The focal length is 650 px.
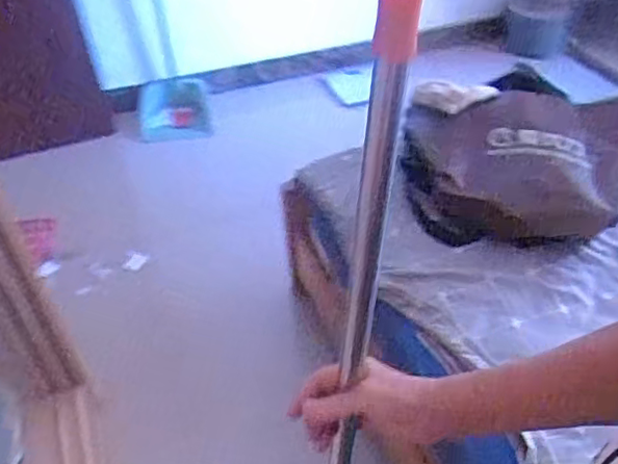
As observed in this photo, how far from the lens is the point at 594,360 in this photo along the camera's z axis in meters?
0.474

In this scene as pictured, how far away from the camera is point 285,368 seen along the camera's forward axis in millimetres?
2225

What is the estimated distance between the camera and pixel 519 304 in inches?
45.41

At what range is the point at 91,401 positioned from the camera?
4.964 ft

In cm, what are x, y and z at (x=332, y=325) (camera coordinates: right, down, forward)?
(5.5, 21.7, 151.5)

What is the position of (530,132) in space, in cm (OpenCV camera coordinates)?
(45.1, -20.3, 130.7)

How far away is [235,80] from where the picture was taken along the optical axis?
8.574ft

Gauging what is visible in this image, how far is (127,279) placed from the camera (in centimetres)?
200.9

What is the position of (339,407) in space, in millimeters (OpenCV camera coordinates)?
(25, 144, 534)

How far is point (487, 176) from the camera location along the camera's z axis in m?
1.280

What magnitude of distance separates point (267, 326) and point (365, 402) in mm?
1687

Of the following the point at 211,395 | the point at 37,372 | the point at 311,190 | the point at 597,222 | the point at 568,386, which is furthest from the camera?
the point at 211,395

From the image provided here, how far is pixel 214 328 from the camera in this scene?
215.9cm

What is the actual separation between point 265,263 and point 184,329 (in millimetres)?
331

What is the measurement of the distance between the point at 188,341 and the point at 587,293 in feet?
4.421

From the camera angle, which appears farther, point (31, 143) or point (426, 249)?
point (31, 143)

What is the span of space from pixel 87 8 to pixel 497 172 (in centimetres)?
164.3

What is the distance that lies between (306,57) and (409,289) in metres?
1.713

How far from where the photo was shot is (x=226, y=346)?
2.179 meters

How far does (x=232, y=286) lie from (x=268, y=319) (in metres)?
0.173

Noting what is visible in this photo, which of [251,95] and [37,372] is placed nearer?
[37,372]

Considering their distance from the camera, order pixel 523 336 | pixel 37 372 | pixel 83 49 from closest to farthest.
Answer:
pixel 523 336 < pixel 37 372 < pixel 83 49

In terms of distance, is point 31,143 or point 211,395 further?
point 31,143
